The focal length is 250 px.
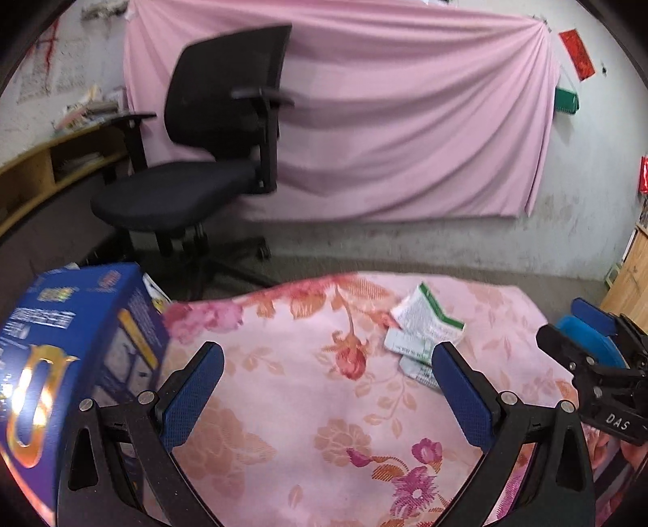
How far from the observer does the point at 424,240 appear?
3.661 feet

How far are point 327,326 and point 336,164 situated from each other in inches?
30.26

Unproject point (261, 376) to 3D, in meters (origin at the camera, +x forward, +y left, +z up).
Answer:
(0.155, 0.043, -0.070)

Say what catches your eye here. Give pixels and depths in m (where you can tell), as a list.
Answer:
- blue printed box [65, 357]
- pink floral cloth [316, 425]: 0.129 m

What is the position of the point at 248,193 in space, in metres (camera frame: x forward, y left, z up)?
(0.580, 0.190, 0.199)

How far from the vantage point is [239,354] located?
0.169 m

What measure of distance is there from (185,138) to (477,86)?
113.3cm

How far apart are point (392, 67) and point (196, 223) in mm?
827

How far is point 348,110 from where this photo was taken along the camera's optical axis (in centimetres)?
72.3

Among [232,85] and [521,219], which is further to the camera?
[521,219]

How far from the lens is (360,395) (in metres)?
0.156

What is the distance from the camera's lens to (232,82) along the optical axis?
0.550 metres

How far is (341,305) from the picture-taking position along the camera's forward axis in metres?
0.232

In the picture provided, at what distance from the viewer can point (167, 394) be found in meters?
0.063

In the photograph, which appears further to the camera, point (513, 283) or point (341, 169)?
point (513, 283)

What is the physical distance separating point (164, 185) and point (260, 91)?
0.963ft

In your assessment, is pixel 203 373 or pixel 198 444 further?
pixel 198 444

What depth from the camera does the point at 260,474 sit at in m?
0.099
